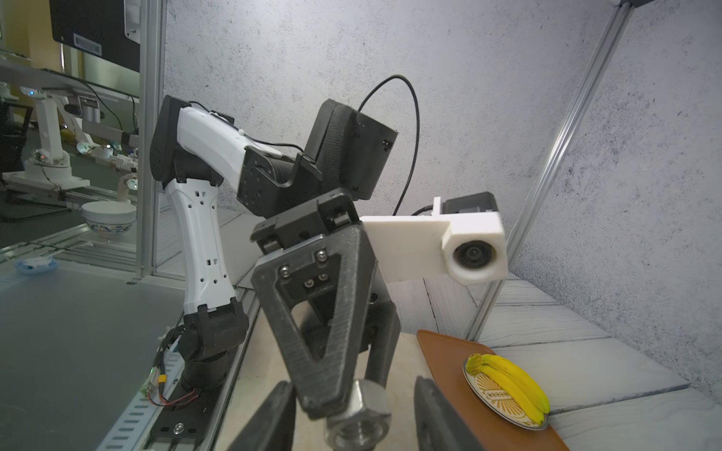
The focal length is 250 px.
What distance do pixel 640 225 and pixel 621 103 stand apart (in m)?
0.28

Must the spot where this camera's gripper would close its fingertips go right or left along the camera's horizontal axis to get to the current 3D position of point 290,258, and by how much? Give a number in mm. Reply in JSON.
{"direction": "left", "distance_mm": 37}

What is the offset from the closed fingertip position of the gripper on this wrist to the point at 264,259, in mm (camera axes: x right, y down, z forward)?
(-55, -40, 54)

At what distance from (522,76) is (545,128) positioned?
0.477 feet

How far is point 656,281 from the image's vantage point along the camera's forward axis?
49.7 centimetres

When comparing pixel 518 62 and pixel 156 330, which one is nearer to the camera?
pixel 156 330

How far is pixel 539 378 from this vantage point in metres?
0.63

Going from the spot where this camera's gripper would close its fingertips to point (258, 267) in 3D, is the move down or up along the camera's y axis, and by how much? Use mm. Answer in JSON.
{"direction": "up", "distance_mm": 36}

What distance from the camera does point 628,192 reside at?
1.827 feet

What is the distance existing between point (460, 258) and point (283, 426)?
0.384 ft

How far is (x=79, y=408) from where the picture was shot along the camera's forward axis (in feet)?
1.12

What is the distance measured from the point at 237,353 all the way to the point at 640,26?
1.10m

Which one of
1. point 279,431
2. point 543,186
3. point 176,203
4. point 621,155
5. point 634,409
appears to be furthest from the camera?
point 543,186

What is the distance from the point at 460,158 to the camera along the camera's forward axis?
0.68m

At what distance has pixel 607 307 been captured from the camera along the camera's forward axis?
0.56 metres

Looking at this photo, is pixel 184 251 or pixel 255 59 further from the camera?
pixel 255 59

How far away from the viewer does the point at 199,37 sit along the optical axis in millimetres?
526

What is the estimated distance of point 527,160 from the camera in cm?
70.1

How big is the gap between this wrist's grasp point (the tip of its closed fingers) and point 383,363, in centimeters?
3.3

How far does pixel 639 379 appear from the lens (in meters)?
0.49

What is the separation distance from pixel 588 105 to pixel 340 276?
854mm

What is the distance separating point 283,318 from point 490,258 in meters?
0.12

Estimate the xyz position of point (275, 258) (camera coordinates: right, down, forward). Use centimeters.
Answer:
(-4.5, 0.9, 14.2)

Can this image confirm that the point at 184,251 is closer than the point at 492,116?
Yes

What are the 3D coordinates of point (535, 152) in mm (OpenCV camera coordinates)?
(492, -227, 696)

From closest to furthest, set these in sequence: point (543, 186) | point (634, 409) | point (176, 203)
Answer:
point (176, 203) → point (634, 409) → point (543, 186)

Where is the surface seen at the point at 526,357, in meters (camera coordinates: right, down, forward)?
(0.456, 0.293, 0.679)
